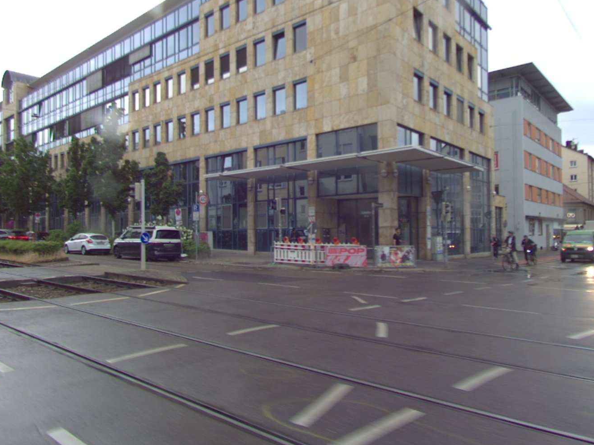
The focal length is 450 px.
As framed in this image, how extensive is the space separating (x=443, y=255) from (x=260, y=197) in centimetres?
1140

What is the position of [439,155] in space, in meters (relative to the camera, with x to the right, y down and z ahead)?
(6.82, -3.12, 21.64)

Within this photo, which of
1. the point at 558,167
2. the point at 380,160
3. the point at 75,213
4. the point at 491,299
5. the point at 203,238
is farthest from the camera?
the point at 558,167

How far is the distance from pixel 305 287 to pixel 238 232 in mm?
18493

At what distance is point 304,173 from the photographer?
2582 cm

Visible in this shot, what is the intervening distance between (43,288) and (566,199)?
247 feet

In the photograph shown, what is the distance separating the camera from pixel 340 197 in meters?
26.7

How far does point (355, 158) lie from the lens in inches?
879

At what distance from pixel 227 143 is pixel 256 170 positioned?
16.6 feet

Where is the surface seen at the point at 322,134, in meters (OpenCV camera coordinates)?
(1.40, -4.77, 24.95)

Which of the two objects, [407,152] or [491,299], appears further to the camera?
[407,152]

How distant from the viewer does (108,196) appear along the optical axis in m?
33.3

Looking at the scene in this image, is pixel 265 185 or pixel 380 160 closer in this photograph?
pixel 380 160

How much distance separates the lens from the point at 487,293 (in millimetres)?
10486

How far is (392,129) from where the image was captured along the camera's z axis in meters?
22.3

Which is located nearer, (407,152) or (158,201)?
(407,152)

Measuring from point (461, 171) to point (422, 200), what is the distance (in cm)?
652

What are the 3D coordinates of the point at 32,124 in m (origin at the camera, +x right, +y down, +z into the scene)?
(-31.71, -11.42, 52.65)

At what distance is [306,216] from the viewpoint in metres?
25.5

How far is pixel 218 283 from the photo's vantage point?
1158cm

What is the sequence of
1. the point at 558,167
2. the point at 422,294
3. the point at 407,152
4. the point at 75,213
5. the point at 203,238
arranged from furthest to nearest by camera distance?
the point at 558,167, the point at 75,213, the point at 203,238, the point at 407,152, the point at 422,294

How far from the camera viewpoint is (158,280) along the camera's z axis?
13.0m

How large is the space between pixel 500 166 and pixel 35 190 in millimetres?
45176
